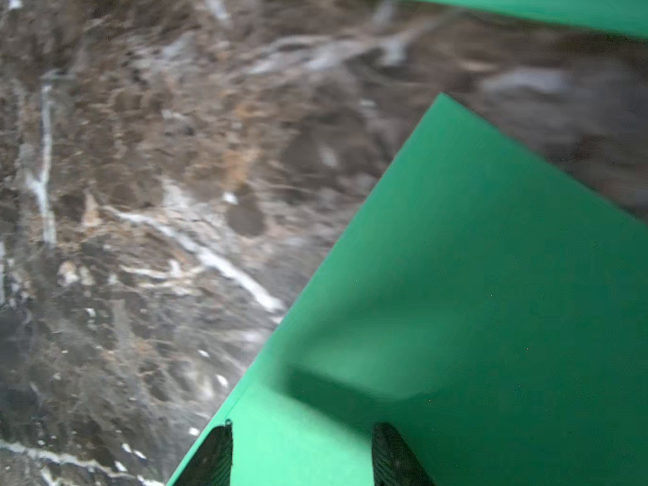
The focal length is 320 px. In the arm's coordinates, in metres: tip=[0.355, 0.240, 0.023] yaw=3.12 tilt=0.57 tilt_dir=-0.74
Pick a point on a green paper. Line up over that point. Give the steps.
Green paper: at (499, 318)
Where the gripper would land: (313, 419)
Offset right in the picture ≈ 0.050 m
Offset up in the picture ≈ 0.038 m
Picture right, in the arm's axes = (cos(yaw), sin(yaw)) = (cos(3.12), sin(3.12)) = (-1.000, 0.022)
Picture up, in the arm's axes = (-sin(yaw), cos(yaw)) = (-0.022, -1.000)
Move = offset right × picture right + offset up × picture up = 0.050 × (-1.000, 0.022) + 0.038 × (-0.022, -1.000) = (-0.051, -0.037) m
New position = tip + move = (0.355, 0.240) + (-0.051, -0.037) = (0.304, 0.203) m
Distance to move = √((-0.051)² + (-0.037)²) = 0.063 m
Lined up to begin with (within 0.02 m)? 0.063 ≥ 0.02, so no
